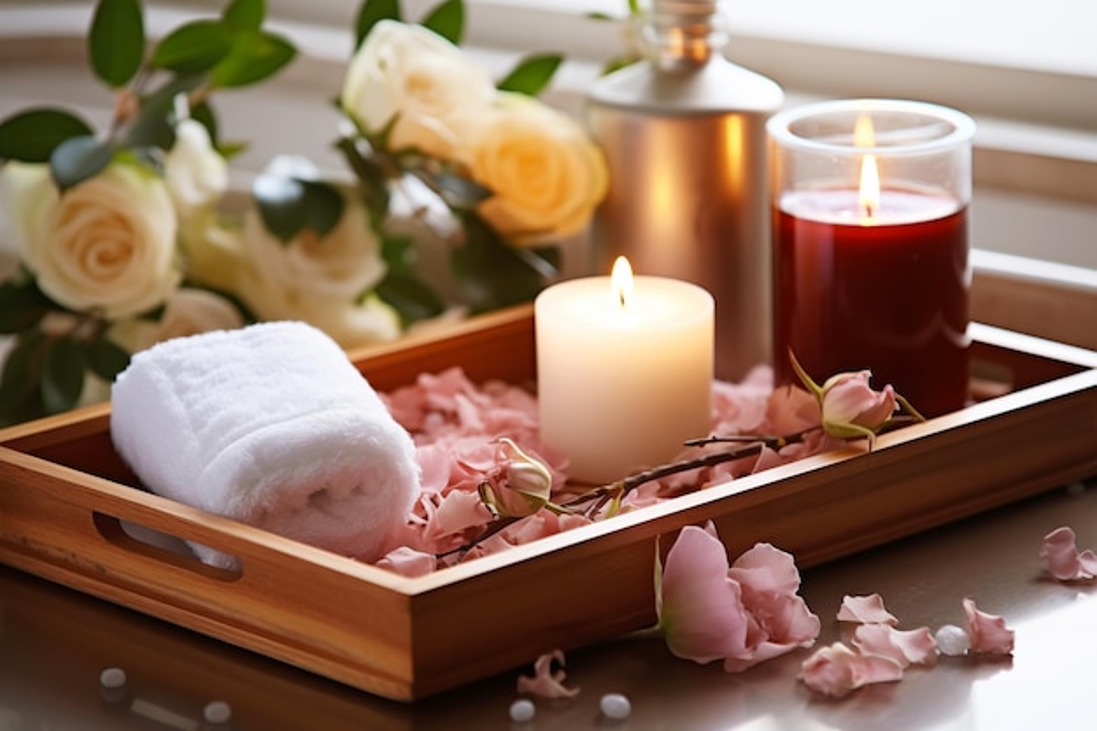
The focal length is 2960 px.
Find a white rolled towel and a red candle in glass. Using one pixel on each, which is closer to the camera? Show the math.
White rolled towel: pixel (268, 435), depth: about 105.4 cm
Red candle in glass: pixel (875, 244), depth: about 116.4 cm
Compare the depths: 105.4 < 116.4
Closer: white rolled towel
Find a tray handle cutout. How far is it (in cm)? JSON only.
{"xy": [158, 547], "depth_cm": 109.8}
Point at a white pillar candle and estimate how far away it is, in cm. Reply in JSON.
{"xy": [622, 372], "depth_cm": 116.7}
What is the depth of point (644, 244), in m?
1.32
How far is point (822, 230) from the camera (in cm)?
117.4
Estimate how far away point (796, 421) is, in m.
1.15
